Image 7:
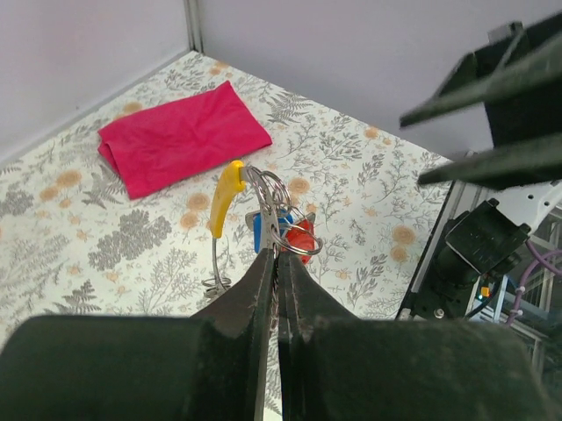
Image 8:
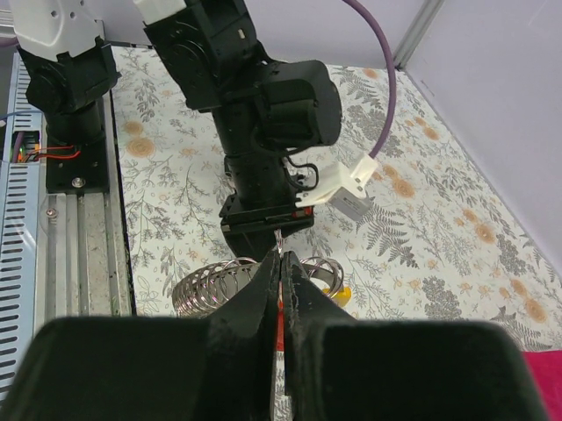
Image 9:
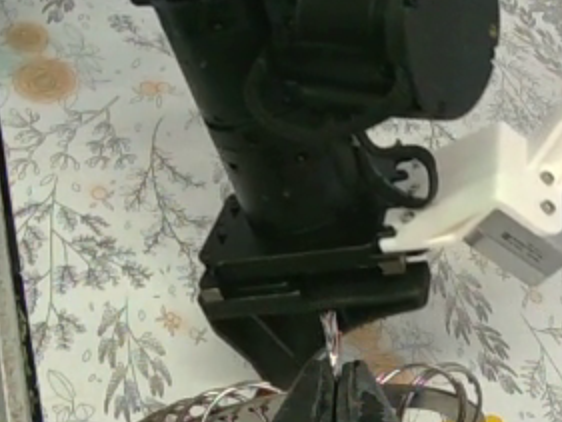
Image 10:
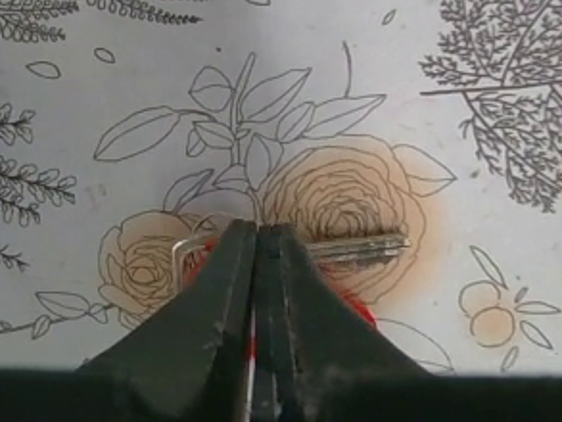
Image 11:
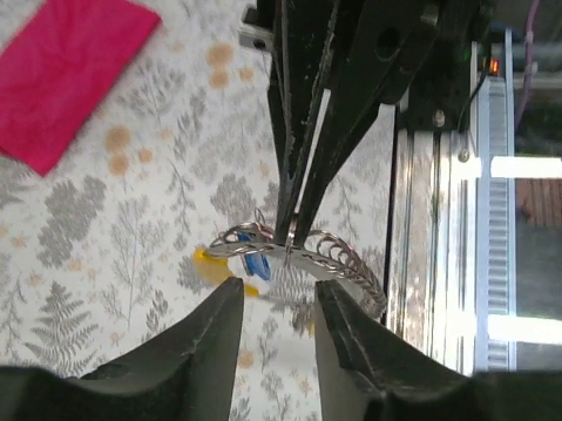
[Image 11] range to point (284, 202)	172 millimeters
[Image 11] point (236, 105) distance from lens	606 millimeters
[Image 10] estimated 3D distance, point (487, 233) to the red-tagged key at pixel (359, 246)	30 millimeters
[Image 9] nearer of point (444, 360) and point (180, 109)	Point (444, 360)
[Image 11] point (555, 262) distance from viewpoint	462 millimeters
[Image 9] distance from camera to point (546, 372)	456 millimeters
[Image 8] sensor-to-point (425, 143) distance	734 millimeters
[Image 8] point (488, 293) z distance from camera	545 millimeters
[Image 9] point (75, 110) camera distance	511 millimeters
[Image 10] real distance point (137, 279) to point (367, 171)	57 millimeters
